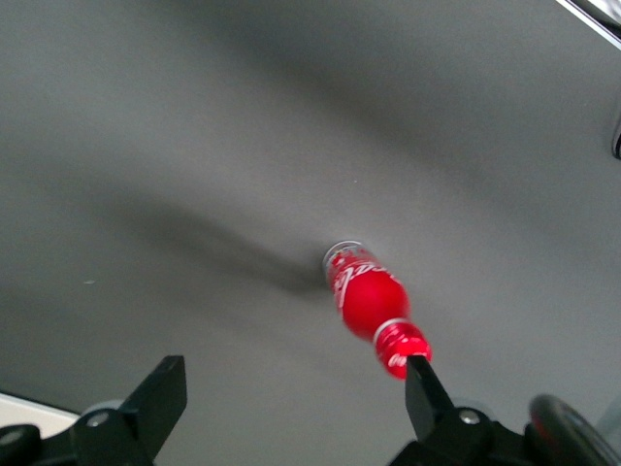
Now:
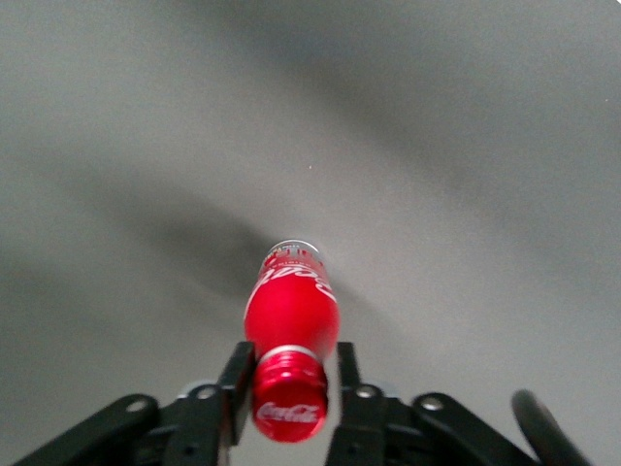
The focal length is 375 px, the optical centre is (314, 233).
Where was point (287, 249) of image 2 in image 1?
[348, 249]
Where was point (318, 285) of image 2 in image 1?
[391, 277]
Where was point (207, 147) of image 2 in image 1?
[269, 173]
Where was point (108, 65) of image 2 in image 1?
[184, 114]
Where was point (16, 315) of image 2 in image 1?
[122, 326]
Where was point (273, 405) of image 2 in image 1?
[395, 356]
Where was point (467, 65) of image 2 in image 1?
[473, 87]
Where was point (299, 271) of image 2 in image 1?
[374, 267]
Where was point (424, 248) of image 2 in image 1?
[450, 237]
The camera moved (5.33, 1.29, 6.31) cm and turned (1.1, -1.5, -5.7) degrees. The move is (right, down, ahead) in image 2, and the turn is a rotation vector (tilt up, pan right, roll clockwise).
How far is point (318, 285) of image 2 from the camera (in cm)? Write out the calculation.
In image 1: (391, 277)
Lens distortion: small
With the camera's turn undone = (391, 277) rotated by (-1.1, 1.5, 5.7) degrees = (396, 293)
Parallax in x = 396 − 318 = 78 px
Pixels from centre = 396 − 314 = 82 px
Depth = (focal length × move right − pixels from centre × move ahead) / parallax = (375 × 5.33 − 82 × 6.31) / 78 = (1998.75 − 517.42) / 78 = 1481.33 / 78 = 19.0 cm
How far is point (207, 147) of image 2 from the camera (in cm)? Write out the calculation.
In image 1: (269, 173)
Lens distortion: small
With the camera's turn undone = (269, 173) rotated by (-1.1, 1.5, 5.7) degrees = (285, 177)
Parallax in x = 285 − 207 = 78 px
Pixels from centre = 285 − 314 = -29 px
Depth = (focal length × move right − pixels from centre × move ahead) / parallax = (375 × 5.33 − (-29) × 6.31) / 78 = (1998.75 − (-182.99)) / 78 = 2181.74 / 78 = 28.0 cm
